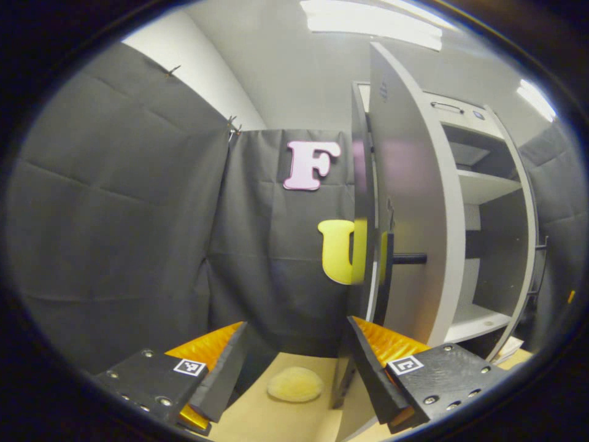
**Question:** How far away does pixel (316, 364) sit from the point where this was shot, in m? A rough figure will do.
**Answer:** 0.66 m

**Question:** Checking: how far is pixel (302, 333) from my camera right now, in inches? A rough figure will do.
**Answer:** 30 in

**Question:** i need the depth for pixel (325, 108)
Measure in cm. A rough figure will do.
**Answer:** 223 cm

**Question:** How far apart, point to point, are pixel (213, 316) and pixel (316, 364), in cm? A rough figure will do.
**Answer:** 54 cm

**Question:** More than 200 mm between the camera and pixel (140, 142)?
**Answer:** Yes

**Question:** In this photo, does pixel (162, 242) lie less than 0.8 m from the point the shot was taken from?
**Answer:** Yes

